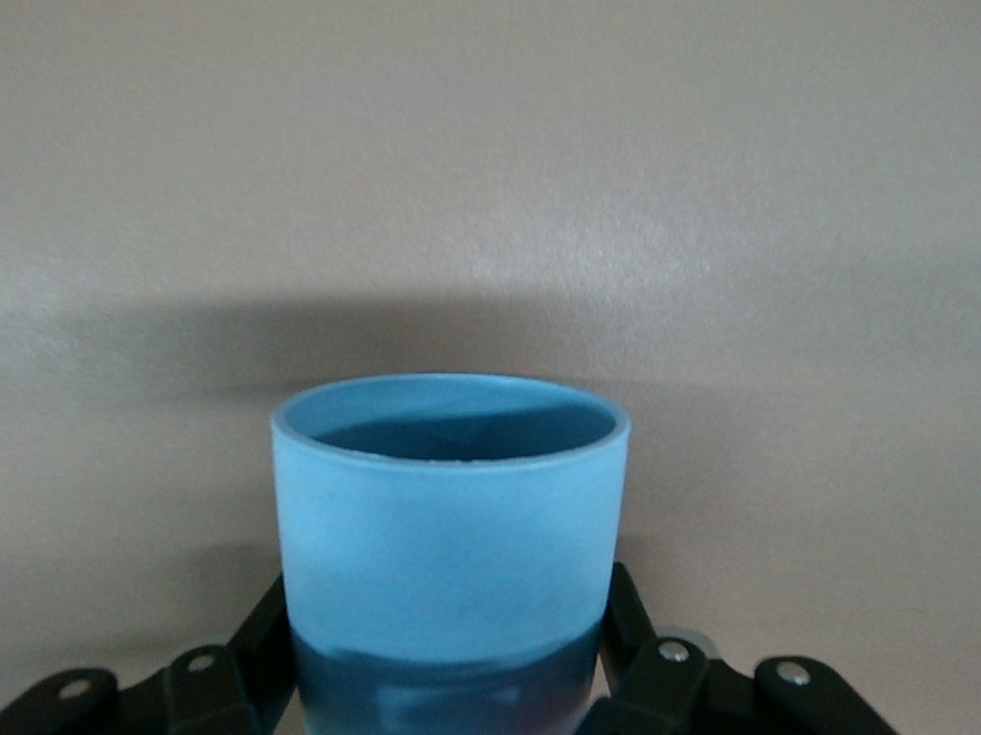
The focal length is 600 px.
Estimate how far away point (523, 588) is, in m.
0.106
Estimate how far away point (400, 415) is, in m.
0.155
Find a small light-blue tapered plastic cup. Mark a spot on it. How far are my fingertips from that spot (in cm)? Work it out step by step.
Where the fingertips would meet: pixel (455, 585), depth ≈ 16.4 cm
Small light-blue tapered plastic cup: pixel (448, 501), depth ≈ 9.8 cm
Ahead = object depth - fingertip depth = 9.8 - 16.4 = -6.6 cm
Right of the fingertips ≈ 0.3 cm
Down from the fingertips ≈ -3.8 cm
Straight-line distance = sqrt(ahead^2 + right^2 + down^2) = sqrt((-6.6)^2 + 0.3^2 + (-3.8)^2) = 7.6 cm
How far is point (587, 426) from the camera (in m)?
0.144
